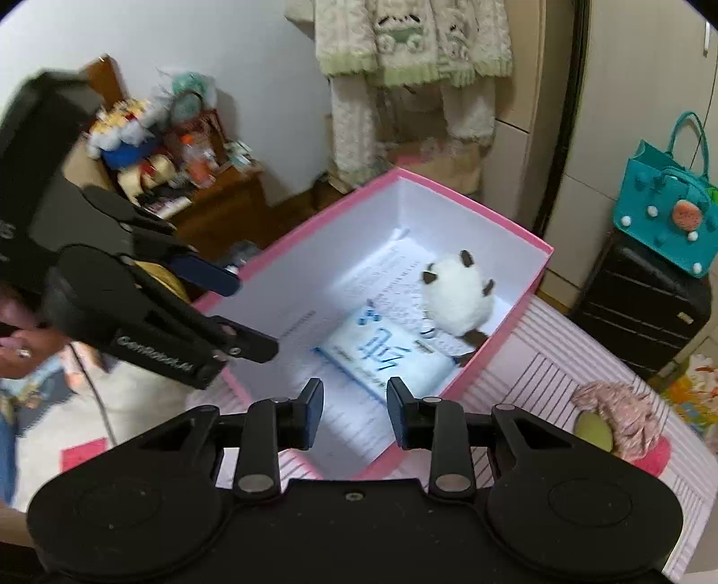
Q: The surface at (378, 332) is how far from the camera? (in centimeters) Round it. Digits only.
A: 34
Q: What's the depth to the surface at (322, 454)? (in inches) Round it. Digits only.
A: 11
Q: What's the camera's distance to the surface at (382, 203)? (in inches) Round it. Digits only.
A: 15
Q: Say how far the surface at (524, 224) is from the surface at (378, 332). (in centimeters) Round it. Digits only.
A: 116
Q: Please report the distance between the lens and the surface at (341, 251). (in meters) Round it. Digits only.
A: 0.38
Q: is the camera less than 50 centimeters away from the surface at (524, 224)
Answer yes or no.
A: no
